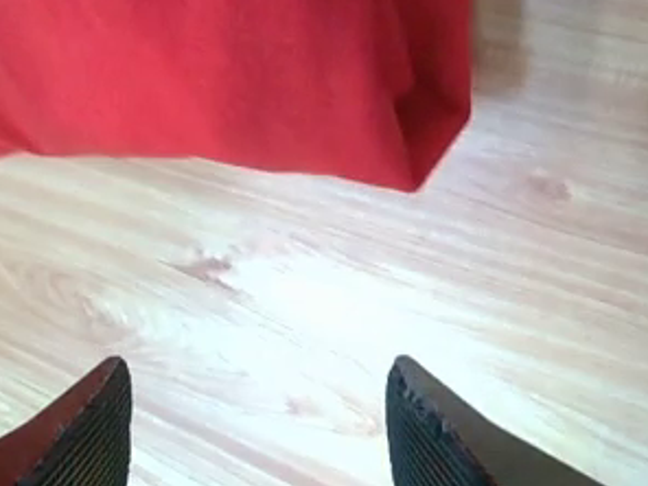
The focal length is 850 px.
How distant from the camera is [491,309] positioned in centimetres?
21.6

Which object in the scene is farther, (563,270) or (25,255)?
(25,255)

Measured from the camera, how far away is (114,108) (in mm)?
196

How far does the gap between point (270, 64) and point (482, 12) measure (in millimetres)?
46

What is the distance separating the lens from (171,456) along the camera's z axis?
325mm

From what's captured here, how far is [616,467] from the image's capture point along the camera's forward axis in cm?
22.1

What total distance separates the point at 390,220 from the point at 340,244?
19mm

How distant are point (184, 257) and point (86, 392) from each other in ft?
0.47

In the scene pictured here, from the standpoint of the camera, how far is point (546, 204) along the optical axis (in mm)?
194

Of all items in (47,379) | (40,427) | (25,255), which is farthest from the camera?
(47,379)

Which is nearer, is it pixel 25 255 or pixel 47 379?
pixel 25 255

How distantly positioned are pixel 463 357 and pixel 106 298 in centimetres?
13.2

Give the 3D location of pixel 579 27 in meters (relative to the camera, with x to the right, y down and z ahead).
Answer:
(0.050, -0.042, 0.171)

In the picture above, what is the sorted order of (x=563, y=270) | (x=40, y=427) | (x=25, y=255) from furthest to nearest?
(x=25, y=255) → (x=563, y=270) → (x=40, y=427)

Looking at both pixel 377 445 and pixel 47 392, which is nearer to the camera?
pixel 377 445

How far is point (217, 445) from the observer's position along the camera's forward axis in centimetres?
30.5

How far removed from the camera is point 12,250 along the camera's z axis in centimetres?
30.8

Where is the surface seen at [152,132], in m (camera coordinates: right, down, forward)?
(-0.040, -0.026, 0.197)

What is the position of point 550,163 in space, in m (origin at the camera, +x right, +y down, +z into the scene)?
(0.049, -0.017, 0.189)

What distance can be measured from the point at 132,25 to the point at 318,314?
4.05 inches

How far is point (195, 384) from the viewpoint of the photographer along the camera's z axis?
11.56 inches

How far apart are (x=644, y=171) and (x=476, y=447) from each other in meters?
0.10

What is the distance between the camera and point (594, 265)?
0.642ft
